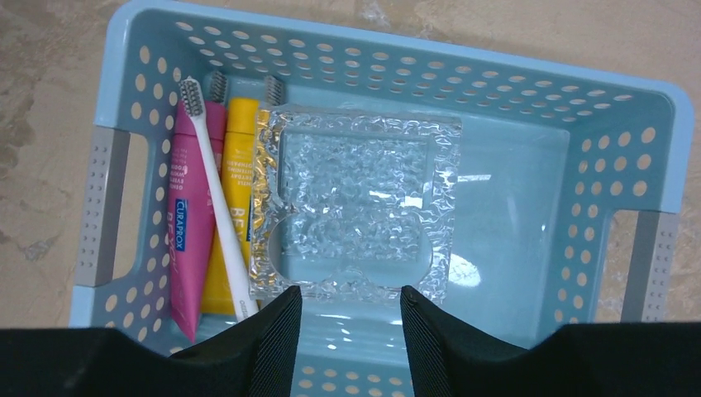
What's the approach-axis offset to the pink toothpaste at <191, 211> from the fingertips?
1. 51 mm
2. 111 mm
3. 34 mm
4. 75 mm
4
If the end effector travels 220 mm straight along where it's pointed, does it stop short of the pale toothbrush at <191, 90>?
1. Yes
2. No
2
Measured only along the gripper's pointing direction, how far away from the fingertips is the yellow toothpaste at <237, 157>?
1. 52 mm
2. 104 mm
2
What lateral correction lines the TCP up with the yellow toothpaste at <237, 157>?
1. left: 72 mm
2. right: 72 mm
1
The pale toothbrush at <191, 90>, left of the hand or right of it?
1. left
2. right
1
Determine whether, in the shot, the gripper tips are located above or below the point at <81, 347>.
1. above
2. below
1
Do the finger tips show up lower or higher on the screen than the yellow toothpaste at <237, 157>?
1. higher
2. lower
2
